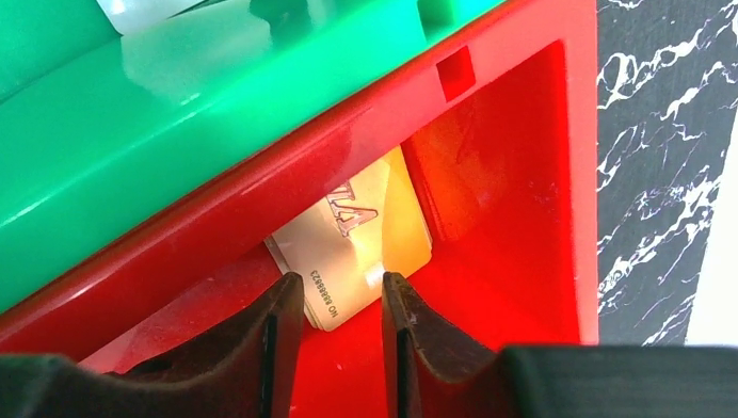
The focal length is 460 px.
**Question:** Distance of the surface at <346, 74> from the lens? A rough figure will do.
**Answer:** About 7 centimeters.

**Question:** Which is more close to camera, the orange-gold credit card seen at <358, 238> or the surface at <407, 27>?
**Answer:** The surface at <407, 27>.

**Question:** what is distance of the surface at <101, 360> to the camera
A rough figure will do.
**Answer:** About 14 centimeters.

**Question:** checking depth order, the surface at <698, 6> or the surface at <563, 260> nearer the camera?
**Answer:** The surface at <563, 260>.

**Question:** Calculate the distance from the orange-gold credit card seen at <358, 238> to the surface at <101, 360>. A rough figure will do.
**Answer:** About 9 centimeters.

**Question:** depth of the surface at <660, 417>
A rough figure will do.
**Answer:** About 3 centimeters.

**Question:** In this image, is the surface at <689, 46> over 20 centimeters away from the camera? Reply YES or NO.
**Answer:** YES.

